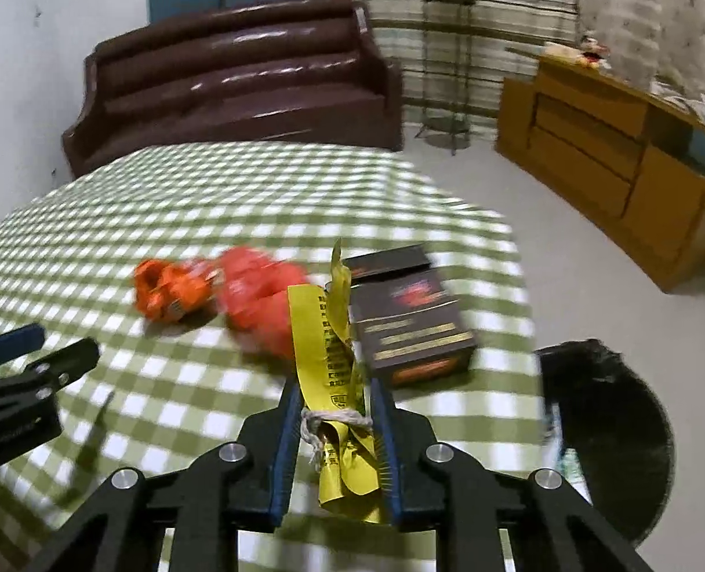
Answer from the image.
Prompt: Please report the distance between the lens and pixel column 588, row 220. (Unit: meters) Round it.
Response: 1.32 m

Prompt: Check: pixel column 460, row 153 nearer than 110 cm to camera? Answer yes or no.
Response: no

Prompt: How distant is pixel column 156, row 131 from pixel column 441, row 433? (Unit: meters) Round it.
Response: 1.82 m

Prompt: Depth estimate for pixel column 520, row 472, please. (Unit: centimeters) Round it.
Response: 13 cm

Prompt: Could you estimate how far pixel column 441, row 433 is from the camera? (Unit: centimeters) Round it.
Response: 15 cm

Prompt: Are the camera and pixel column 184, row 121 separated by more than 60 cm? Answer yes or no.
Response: yes

